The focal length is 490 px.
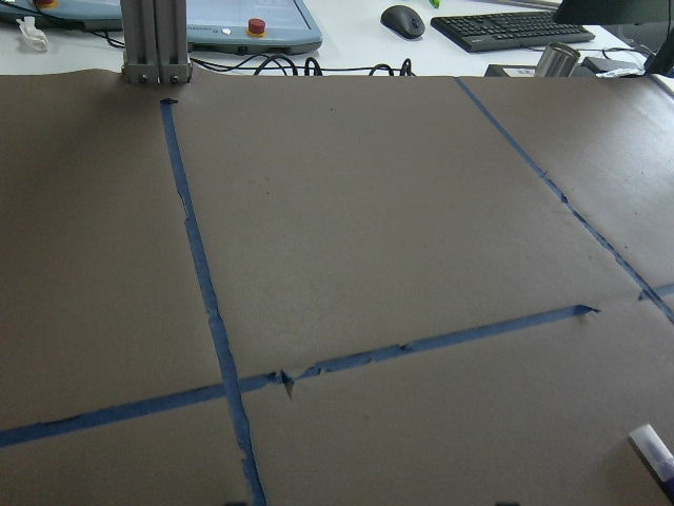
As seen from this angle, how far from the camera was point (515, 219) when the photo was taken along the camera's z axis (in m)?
0.50

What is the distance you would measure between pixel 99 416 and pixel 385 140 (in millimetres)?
399

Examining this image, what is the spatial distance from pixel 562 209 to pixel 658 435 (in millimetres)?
251

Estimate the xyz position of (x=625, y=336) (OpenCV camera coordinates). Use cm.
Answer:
(24.7, 6.9, 42.0)

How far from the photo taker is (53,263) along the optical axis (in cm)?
36.0

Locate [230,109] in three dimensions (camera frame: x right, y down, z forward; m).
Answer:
(-0.118, -0.161, 0.537)

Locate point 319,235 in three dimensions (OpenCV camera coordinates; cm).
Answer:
(-1.6, -1.8, 43.2)

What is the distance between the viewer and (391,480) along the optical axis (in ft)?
0.99

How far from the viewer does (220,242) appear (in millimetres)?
404

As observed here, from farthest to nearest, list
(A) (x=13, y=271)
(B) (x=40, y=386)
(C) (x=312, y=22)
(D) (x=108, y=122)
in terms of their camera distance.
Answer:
1. (C) (x=312, y=22)
2. (D) (x=108, y=122)
3. (A) (x=13, y=271)
4. (B) (x=40, y=386)

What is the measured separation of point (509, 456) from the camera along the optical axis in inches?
12.82

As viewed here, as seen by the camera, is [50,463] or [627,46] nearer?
[50,463]

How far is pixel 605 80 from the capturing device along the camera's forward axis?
80.1 centimetres

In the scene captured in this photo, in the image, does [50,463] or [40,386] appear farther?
[40,386]

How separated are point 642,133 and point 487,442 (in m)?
0.58

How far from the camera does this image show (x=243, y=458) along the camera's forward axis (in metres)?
0.29

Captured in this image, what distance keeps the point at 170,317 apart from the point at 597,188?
1.624ft

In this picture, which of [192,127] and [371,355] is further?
[192,127]

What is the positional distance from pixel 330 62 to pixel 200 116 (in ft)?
1.42

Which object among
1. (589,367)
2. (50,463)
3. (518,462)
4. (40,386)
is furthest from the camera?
(589,367)

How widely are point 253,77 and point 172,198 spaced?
236 mm

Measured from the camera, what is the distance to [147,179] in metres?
0.44

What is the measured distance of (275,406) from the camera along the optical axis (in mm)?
318
